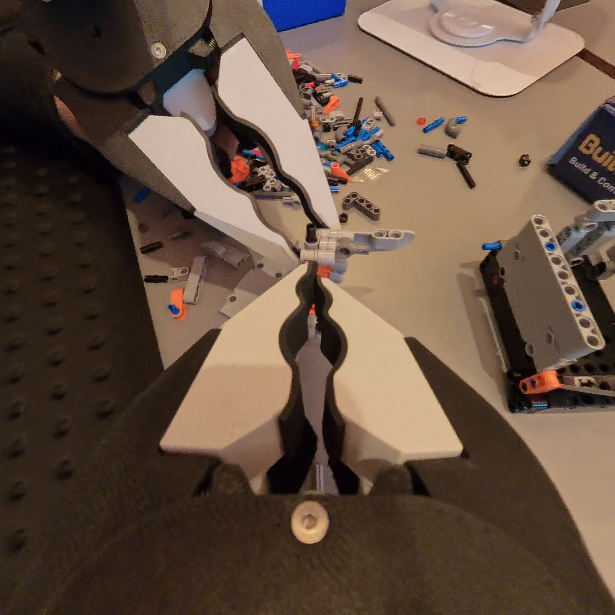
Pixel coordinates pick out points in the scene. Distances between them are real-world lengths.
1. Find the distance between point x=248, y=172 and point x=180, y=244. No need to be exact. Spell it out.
three inches
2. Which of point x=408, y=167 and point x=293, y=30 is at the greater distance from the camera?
point x=293, y=30
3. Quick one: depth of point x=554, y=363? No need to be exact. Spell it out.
six inches
